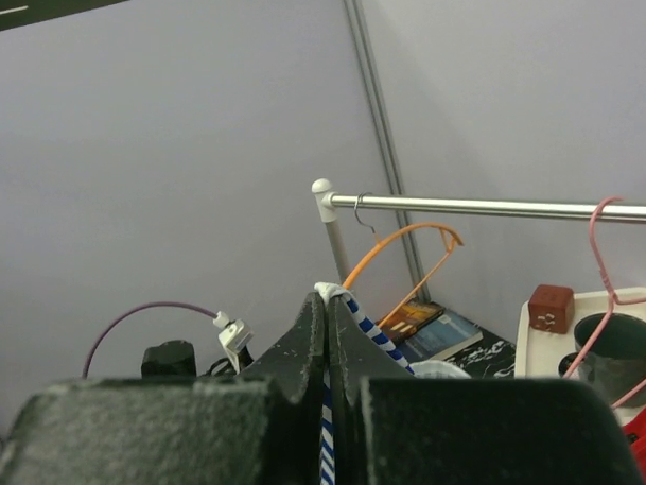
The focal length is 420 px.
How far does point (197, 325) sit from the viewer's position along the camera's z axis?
95.3 cm

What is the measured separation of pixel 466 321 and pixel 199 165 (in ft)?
2.520

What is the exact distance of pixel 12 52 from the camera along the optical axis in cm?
69.3

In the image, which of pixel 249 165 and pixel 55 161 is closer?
pixel 55 161

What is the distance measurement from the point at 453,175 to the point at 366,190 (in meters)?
0.241

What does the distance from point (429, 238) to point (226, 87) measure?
617 millimetres

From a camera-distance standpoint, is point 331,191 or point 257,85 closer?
point 331,191

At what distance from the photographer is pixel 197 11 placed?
31.49 inches

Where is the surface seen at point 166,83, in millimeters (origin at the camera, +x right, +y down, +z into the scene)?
(-304, -308, 806)

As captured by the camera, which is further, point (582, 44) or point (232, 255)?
point (232, 255)

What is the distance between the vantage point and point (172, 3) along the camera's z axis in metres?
0.778

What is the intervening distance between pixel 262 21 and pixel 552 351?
2.693 ft

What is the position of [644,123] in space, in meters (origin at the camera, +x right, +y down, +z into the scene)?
(0.434, -0.160, 0.544)

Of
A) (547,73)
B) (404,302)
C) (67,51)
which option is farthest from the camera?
(404,302)

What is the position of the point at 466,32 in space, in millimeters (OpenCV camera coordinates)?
(251, -368, 717)

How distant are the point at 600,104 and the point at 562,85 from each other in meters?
0.063

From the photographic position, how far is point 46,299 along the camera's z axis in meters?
0.803

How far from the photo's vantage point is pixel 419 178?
1013mm

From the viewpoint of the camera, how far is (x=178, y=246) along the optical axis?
889mm

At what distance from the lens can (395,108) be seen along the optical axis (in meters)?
0.972

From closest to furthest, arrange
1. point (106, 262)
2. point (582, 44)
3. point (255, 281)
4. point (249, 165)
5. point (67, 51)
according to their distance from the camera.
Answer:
1. point (582, 44)
2. point (67, 51)
3. point (106, 262)
4. point (249, 165)
5. point (255, 281)

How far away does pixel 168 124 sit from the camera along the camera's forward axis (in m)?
0.824

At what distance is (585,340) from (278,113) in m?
0.718
